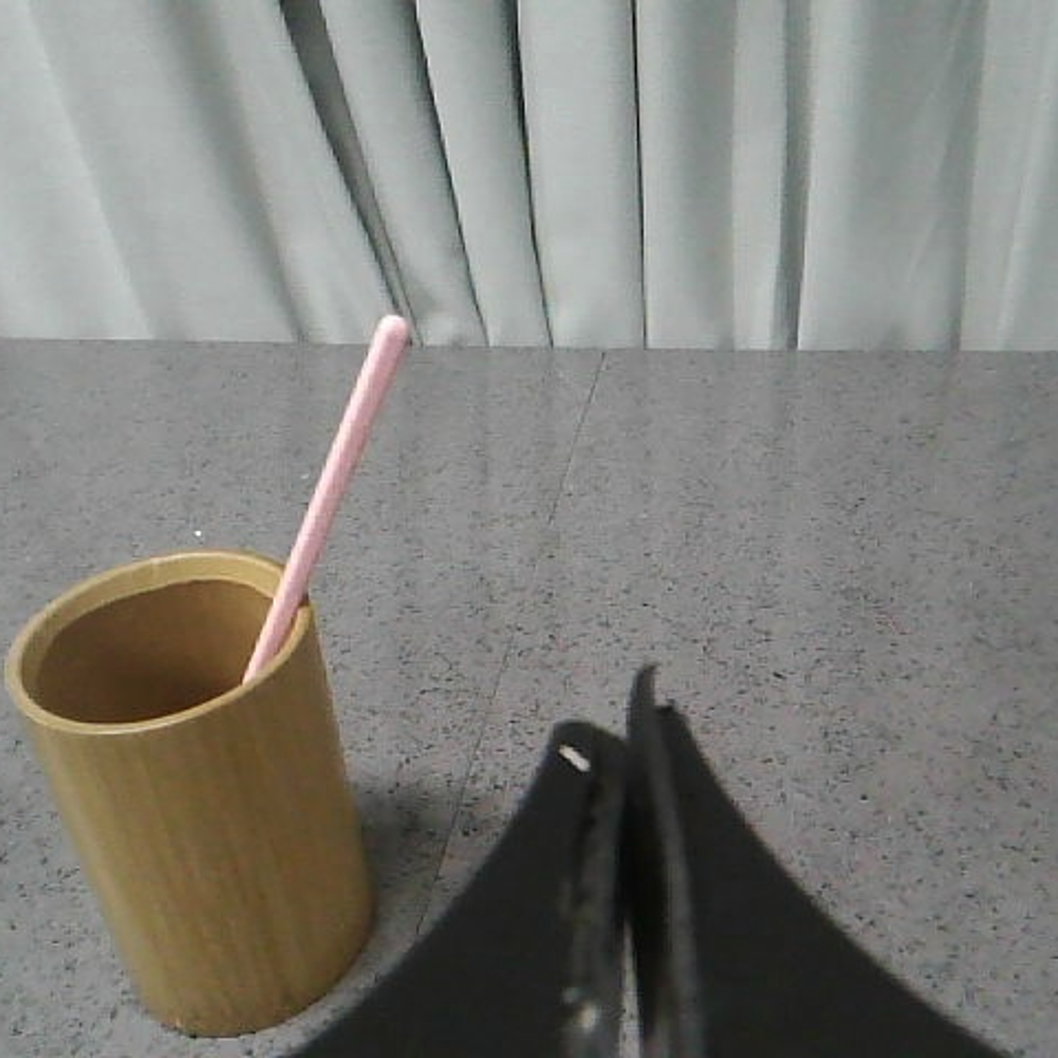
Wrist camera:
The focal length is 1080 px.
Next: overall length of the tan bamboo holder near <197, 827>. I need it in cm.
14.9 cm
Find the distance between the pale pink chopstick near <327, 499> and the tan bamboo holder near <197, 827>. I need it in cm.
9.4 cm
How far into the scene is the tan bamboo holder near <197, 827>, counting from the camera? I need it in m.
0.294 m
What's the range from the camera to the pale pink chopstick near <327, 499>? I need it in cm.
30.2 cm
